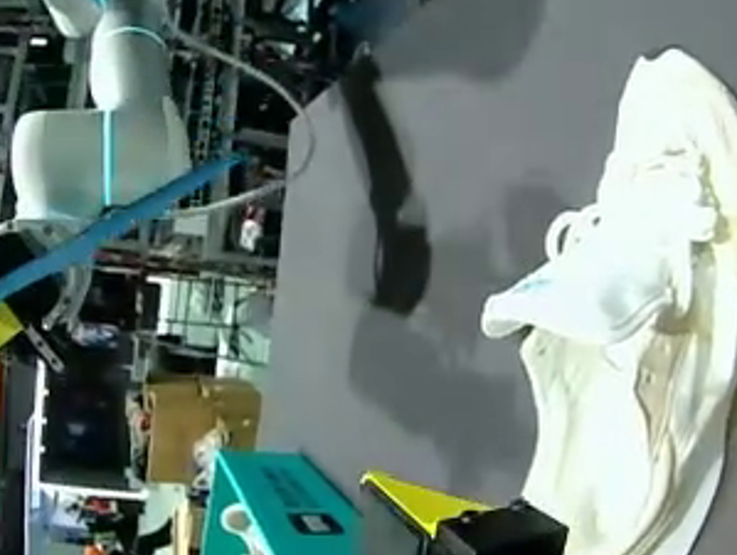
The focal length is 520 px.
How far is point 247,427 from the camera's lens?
3.008 meters

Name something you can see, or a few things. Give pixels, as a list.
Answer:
- shoe [664,299]

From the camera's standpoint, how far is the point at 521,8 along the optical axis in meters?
0.423

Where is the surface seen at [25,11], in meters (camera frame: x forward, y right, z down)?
(1.828, -1.485, -1.308)

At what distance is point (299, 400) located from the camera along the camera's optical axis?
0.848m

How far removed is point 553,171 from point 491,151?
87 millimetres

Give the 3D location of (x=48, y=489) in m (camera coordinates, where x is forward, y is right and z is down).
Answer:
(5.021, -3.686, 2.614)

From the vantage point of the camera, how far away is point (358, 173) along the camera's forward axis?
0.744 meters

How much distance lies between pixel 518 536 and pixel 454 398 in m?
0.420

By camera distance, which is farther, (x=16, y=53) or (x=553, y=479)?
(x=16, y=53)

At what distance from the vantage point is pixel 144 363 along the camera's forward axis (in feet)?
12.513

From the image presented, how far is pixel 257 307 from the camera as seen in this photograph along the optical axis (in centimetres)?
349.4

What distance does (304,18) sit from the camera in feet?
8.792

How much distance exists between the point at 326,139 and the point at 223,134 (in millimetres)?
1631

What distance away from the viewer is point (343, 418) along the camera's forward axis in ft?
2.263

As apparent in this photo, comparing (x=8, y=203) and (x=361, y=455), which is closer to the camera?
(x=361, y=455)

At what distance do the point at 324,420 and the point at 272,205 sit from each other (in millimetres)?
1995

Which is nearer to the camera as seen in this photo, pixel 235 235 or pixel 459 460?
pixel 459 460
